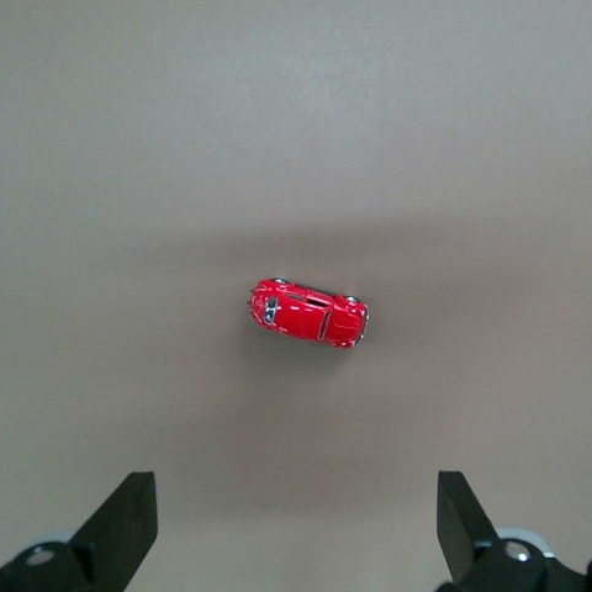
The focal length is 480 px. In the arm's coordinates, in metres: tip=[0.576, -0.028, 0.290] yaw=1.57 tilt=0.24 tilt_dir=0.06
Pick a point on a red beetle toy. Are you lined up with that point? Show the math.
Red beetle toy: pixel (308, 312)
Where the gripper would land: (312, 265)
Gap right in the image ≈ -0.003 m
Gap up in the image ≈ -0.028 m
Image right, in the arm's axes = (cos(yaw), sin(yaw)) = (cos(1.57), sin(1.57)) = (0.001, 1.000)
Image up, in the arm's axes = (-sin(yaw), cos(yaw)) = (-1.000, 0.001)
Move = gap right × image right + gap up × image up = -0.003 × (0.001, 1.000) + (-0.028) × (-1.000, 0.001) = (0.028, -0.003) m
Target = tip + move = (0.576, -0.028) + (0.028, -0.003) = (0.604, -0.031) m
Length of the move = √(0.028² + (-0.003)²) = 0.028 m
Lined up (within 0.02 m)? 0.028 ≥ 0.02, so no
